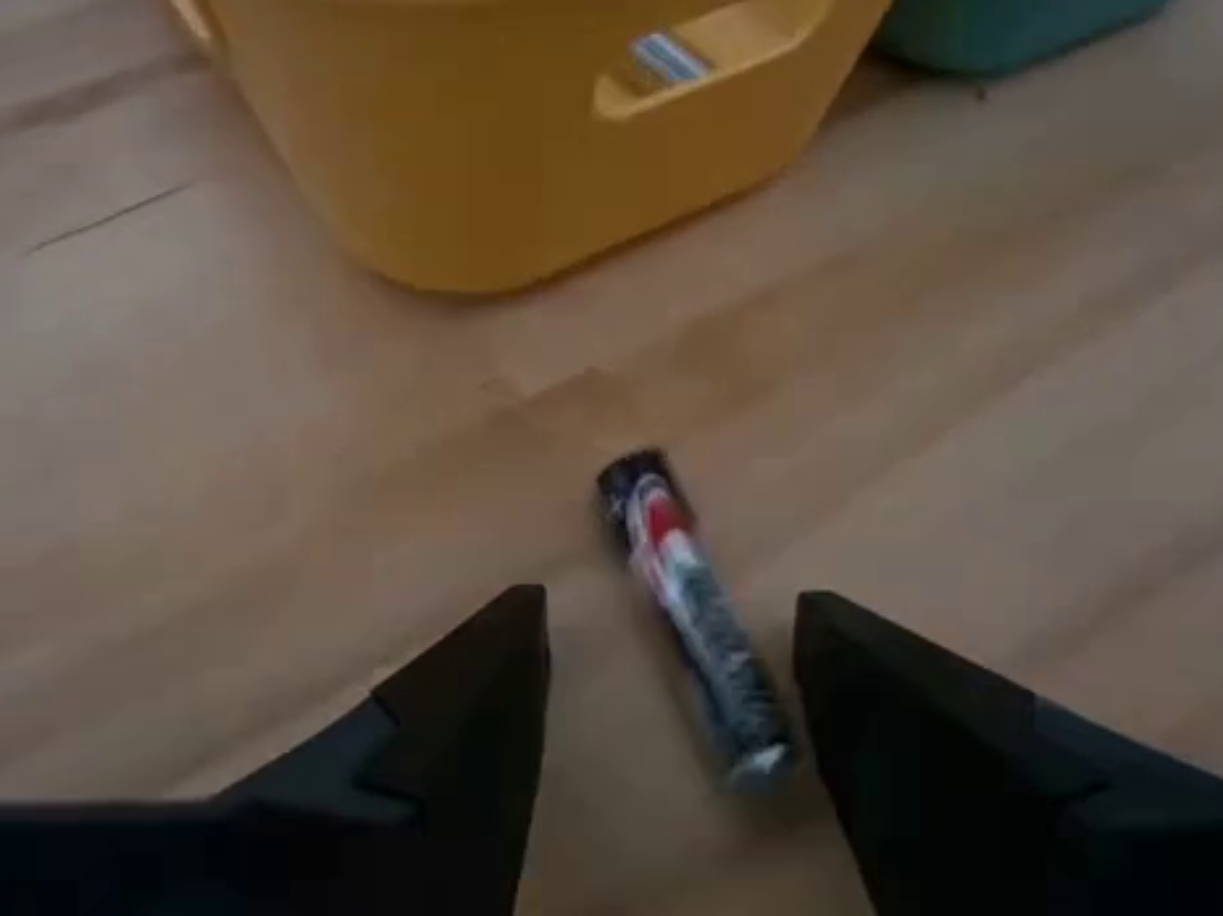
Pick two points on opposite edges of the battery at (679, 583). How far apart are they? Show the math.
Actual size ≈ 4.4 cm
Endpoints: (623, 460), (772, 782)
Size in pixels = √((772 − 623)² + (782 − 460)²) = 355 px
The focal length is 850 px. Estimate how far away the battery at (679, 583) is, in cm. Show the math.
Depth = focal length × actual size / size in pixels = 850 × 4.4 / 355 = 10.5 cm
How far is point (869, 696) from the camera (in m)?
0.08
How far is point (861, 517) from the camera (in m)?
0.12
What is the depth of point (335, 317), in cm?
13.0
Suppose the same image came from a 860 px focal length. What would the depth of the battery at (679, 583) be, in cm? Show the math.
Depth = focal length × actual size / size in pixels = 860 × 4.4 / 355 = 10.7 cm
